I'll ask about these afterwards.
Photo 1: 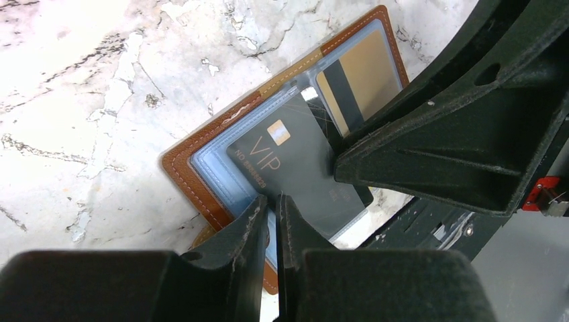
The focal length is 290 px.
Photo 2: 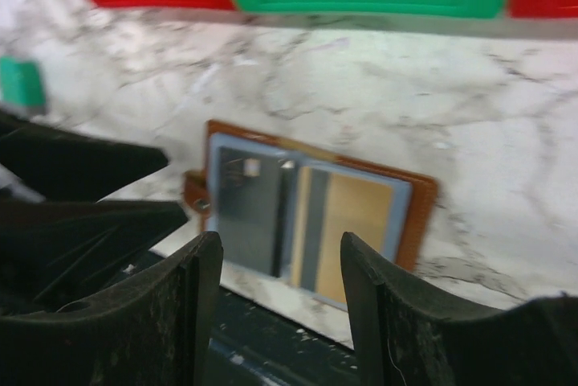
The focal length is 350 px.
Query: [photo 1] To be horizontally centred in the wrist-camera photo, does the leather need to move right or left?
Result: right
